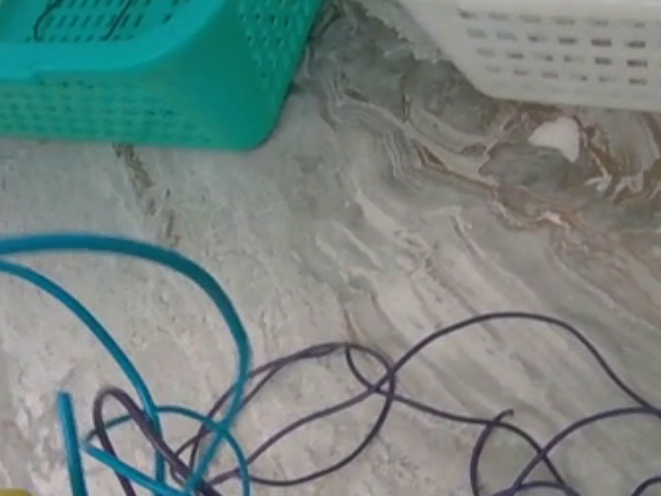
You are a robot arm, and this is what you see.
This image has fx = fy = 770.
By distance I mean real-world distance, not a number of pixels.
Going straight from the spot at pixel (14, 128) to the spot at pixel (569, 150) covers 26.2 centimeters.
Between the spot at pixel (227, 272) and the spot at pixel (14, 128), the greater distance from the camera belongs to the spot at pixel (14, 128).
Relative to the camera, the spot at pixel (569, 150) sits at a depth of 29.5 centimeters.
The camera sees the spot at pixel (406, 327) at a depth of 28.3 centimeters.
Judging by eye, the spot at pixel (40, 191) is 38.2 centimeters from the camera.
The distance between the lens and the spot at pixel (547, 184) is 29.1 centimeters.
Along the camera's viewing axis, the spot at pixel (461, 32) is 25.6 centimeters out.
